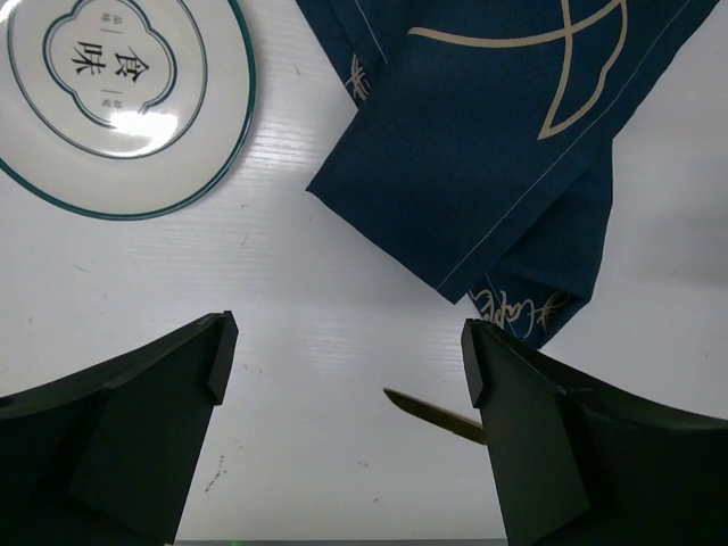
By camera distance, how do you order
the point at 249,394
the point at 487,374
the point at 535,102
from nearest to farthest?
the point at 487,374
the point at 535,102
the point at 249,394

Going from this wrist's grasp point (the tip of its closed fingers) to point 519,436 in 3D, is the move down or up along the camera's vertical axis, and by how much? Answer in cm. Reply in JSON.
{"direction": "down", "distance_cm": 2.0}

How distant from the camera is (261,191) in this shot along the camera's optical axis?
0.309 meters

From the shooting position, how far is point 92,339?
0.330m

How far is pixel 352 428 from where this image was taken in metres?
0.370

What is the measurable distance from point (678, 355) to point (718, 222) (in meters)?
0.112

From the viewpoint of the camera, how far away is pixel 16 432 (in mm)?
62

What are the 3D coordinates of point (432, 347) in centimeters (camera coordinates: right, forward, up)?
(5.4, 35.3, -5.6)

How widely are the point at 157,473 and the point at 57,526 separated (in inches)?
1.19

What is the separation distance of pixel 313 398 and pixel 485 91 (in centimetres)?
25.5

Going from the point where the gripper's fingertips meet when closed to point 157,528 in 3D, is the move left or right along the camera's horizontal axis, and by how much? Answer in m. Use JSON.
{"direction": "left", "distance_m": 0.042}

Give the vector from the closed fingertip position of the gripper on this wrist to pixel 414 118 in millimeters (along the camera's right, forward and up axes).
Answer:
(38, 132, 117)

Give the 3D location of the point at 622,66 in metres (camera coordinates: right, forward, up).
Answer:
(0.164, 0.280, 0.134)

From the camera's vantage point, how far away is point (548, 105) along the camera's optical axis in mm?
280

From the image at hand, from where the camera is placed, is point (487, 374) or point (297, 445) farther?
point (297, 445)

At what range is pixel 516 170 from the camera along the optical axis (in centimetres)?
29.4

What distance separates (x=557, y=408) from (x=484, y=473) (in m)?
0.353

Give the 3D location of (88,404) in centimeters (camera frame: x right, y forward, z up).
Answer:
(-4.9, 7.9, -2.3)

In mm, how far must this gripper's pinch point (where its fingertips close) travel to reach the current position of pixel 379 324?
197

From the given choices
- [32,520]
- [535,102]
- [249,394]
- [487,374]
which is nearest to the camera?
[32,520]

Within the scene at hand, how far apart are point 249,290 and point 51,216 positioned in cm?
14.2

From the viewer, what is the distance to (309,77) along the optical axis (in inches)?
11.40

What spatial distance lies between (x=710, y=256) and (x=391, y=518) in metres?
0.342

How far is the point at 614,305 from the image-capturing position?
34.7 centimetres

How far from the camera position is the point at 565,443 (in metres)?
0.078

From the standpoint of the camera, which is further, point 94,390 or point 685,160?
point 685,160

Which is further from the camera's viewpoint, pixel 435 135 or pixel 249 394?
pixel 249 394
